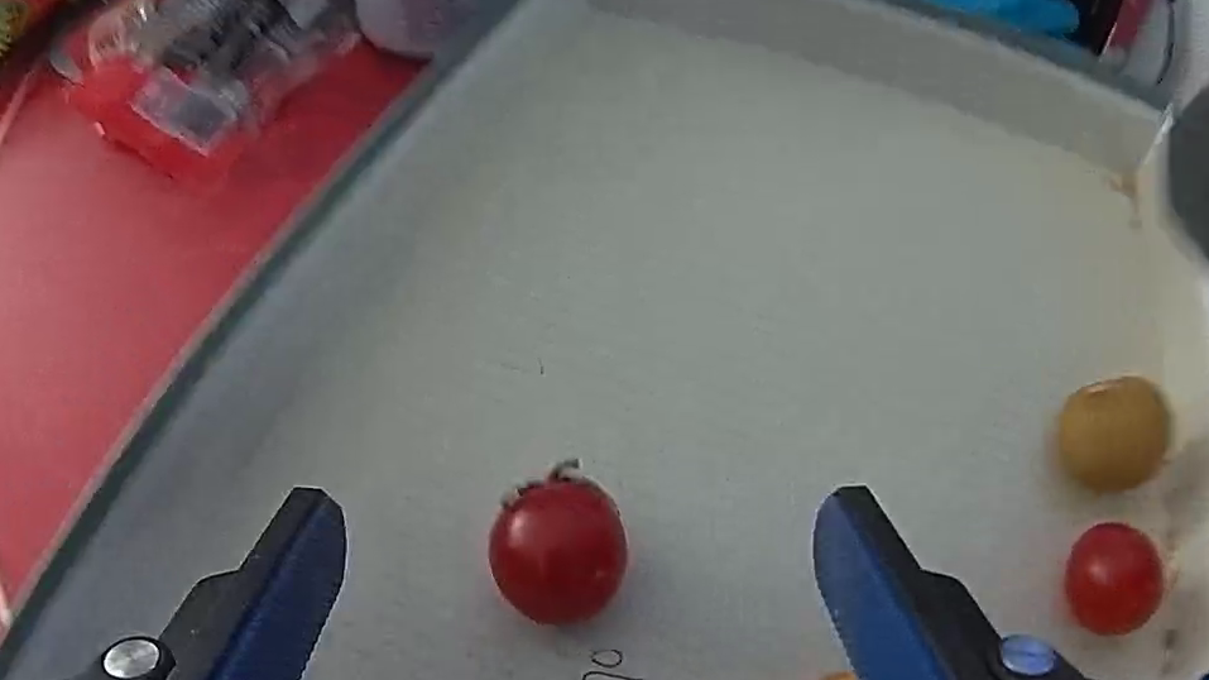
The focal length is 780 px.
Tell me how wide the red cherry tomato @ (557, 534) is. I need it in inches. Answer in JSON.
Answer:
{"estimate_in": 0.9}
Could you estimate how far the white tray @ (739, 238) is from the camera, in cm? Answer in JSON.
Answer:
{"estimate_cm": 19.0}
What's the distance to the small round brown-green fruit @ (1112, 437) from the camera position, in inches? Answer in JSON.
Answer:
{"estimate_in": 5.2}
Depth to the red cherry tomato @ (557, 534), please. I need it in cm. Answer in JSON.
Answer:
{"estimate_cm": 11.8}
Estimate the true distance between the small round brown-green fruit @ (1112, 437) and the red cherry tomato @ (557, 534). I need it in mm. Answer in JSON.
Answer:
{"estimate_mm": 115}
